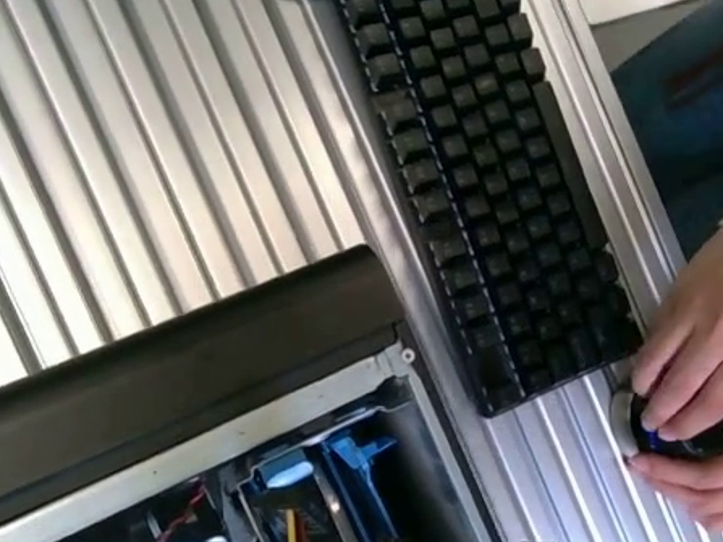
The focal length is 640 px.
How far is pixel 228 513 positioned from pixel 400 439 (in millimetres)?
82

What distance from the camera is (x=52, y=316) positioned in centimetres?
36.2

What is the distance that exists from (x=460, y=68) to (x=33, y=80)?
9.74 inches

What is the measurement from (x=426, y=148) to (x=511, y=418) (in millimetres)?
183

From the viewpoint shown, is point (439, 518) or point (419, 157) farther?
point (419, 157)

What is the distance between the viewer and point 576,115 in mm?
459

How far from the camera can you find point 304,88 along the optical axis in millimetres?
418

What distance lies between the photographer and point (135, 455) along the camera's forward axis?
0.198m

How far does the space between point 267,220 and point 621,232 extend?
0.831 ft

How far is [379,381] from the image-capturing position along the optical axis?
0.220 m

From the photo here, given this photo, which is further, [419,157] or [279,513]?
[419,157]

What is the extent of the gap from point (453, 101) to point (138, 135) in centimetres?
18.9

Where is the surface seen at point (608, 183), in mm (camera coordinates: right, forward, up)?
(181, 458, 64)

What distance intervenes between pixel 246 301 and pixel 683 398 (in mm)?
281

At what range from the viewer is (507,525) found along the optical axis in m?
0.398

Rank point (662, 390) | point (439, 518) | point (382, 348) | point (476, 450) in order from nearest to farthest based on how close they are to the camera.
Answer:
point (382, 348), point (439, 518), point (662, 390), point (476, 450)

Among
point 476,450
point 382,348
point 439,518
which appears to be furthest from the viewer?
point 476,450

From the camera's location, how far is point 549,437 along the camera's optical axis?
413 mm

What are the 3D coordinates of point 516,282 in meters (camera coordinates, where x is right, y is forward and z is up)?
(0.097, 0.393, -0.007)

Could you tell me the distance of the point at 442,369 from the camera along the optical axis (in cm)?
40.3

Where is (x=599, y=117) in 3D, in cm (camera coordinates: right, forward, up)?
(17.5, 46.5, 11.3)

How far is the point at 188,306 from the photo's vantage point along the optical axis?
14.88 inches
